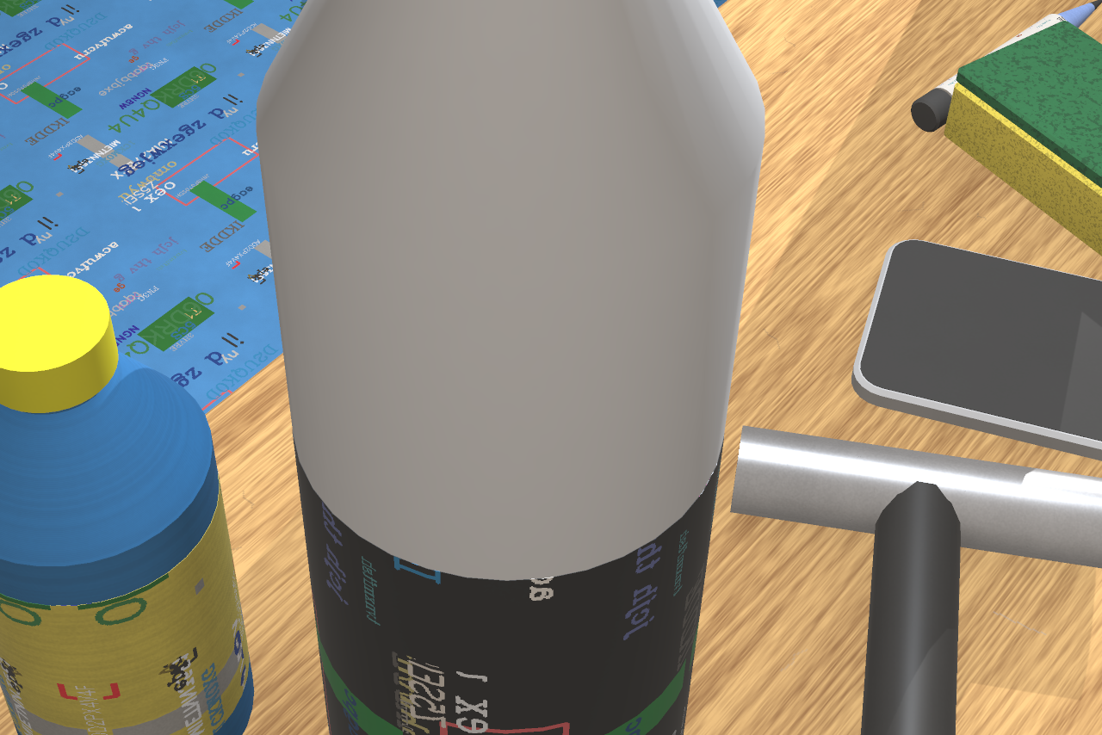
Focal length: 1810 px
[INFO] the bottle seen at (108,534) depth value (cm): 40.5
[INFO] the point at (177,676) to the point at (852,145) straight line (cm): 34.5
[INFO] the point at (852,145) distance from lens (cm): 67.5
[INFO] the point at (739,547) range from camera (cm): 54.2
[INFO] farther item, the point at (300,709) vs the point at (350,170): point at (300,709)
